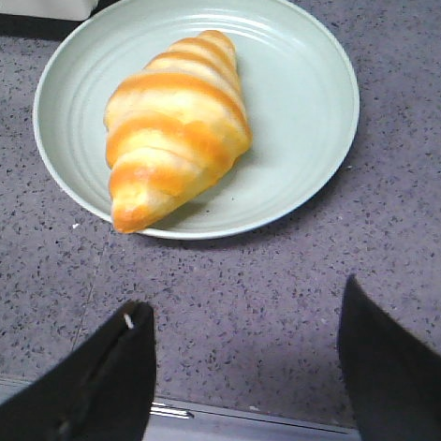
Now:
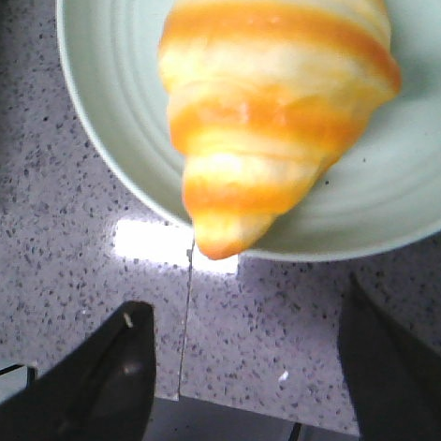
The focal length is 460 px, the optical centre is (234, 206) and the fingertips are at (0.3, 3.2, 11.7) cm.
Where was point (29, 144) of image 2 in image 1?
out of view
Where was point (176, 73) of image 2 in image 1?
[117, 110]
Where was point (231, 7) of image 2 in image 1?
[157, 76]
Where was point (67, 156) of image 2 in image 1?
[10, 191]
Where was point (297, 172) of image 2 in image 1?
[188, 167]
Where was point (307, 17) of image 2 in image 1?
[199, 82]
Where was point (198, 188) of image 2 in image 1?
[121, 171]
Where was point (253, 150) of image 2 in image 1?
[162, 147]
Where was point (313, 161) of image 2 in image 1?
[198, 165]
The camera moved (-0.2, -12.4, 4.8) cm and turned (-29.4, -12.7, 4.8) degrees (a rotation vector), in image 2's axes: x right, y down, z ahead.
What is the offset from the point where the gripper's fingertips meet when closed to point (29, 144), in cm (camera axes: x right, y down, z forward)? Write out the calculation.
Match in image 1: out of view, so can't triangulate
Estimated depth ≈ 23.0 cm
Right of the camera = (x - centre x) · depth / focal length = (29 - 234) · 23.0 / 460 = -10.2 cm
Down from the camera = (y - centre y) · depth / focal length = (144 - 206) · 23.0 / 460 = -3.1 cm
Offset = (right, down, depth) - fingertips = (-10.2, -3.1, 23.0) - (0.3, 3.2, 11.7) = (-10.5, -6.3, 11.3) cm
Is that point where the fingertips would close? no
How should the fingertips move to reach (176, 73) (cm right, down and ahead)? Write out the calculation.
Match in image 1: (117, 110)
Lens distortion: small
Without the rotation = (117, 110) rotated by (29.4, 12.7, -4.8) degrees = (185, -176)
Disparity in y = -176 - 73 = -249 px
Pixels from centre = -176 - 206 = -382 px
Depth = (focal length · move down - pixels from centre · move ahead) / disparity = (460 · (-12.4) - (-382) · 4.8) / (-249) = (-5704 - (-1833.6)) / (-249) = -3870.4 / (-249) = 15.5 cm
Right of the camera = (x - centre x) · depth / focal length = (176 - 234) · 15.5 / 460 = -2.0 cm
Down from the camera = (y - centre y) · depth / focal length = (73 - 206) · 15.5 / 460 = -4.5 cm
Offset = (right, down, depth) - fingertips = (-2.0, -4.5, 15.5) - (0.3, 3.2, 11.7) = (-2.3, -7.7, 3.8) cm
Is that point where the fingertips would close? no
